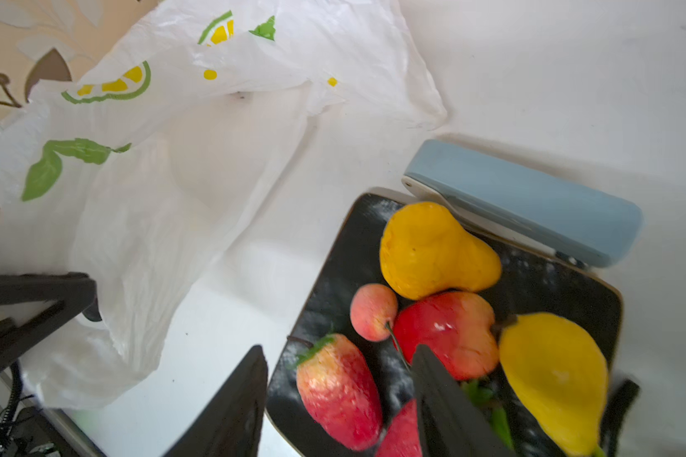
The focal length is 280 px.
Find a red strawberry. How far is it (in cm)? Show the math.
Position in the image: (336, 387)
Edge pixels: (306, 409), (373, 380)
Span in the image = √((373 − 306)² + (409 − 380)²) = 73 px
Physical span ≈ 5.1 cm
Distance from the camera = focal length × physical span ÷ span in the image = 280 × 5.1 ÷ 73 = 19.6 cm
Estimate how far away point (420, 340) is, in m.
0.19
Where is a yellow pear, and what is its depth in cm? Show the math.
Position in the image: (433, 258)
Edge pixels: (380, 256), (483, 242)
Span in the image = √((483 − 380)² + (256 − 242)²) = 104 px
Physical span ≈ 7.2 cm
Distance from the camera = focal length × physical span ÷ span in the image = 280 × 7.2 ÷ 104 = 19.4 cm
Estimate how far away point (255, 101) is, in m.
0.39
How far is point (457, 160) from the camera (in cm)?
21.1
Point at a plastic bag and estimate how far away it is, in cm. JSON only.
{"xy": [82, 186], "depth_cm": 17.7}
